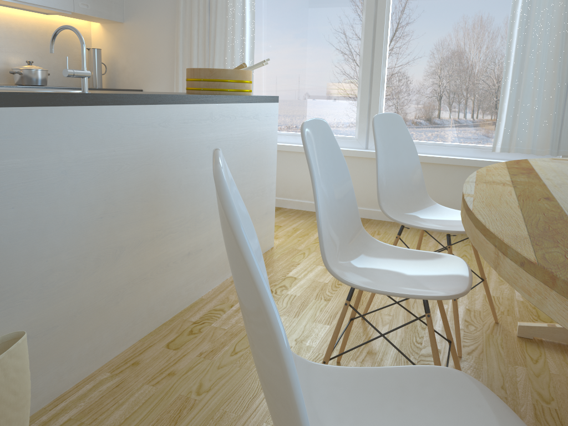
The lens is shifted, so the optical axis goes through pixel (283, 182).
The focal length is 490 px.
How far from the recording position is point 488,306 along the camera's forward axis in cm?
235

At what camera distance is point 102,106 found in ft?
5.28

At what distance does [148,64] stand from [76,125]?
10.4 ft

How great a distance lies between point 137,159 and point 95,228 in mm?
305

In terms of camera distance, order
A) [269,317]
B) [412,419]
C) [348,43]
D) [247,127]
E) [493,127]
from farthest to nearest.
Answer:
[348,43] → [493,127] → [247,127] → [412,419] → [269,317]

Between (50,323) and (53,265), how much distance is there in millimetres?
177

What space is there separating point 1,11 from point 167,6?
4.26 feet

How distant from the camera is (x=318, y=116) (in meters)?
4.07

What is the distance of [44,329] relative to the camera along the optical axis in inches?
58.1

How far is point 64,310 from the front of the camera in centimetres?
154

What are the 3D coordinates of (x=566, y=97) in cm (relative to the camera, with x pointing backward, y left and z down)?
(-324, -186, -56)

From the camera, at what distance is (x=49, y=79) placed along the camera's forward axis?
14.1ft

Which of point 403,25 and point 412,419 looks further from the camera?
point 403,25

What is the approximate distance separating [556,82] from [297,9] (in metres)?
2.00

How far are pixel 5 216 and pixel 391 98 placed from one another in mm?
3057

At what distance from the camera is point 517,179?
61.4 inches

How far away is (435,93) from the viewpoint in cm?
370

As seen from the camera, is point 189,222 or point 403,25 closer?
point 189,222

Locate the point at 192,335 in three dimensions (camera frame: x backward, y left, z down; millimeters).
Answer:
(-1971, 366, 618)

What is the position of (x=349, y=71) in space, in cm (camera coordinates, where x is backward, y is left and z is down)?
(-392, -52, -88)

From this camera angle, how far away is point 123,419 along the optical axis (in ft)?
4.80

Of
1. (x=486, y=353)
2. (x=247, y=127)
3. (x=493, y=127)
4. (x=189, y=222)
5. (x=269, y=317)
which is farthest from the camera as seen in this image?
(x=493, y=127)

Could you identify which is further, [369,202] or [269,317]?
[369,202]
